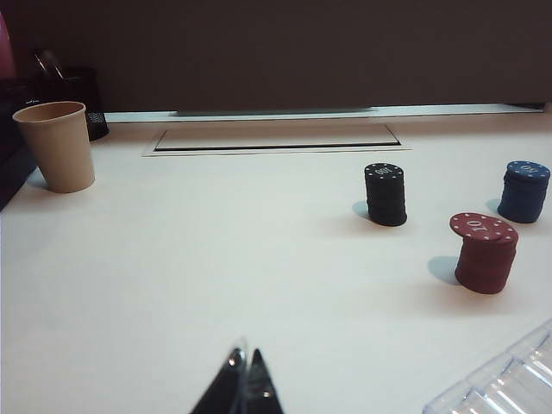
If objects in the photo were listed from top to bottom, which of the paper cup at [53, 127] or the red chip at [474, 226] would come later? the red chip
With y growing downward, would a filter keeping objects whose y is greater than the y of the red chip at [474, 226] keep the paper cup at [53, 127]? no
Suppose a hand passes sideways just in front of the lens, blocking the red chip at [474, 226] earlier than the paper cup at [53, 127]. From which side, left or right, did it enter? right
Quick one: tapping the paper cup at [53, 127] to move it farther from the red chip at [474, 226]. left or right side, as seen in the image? right
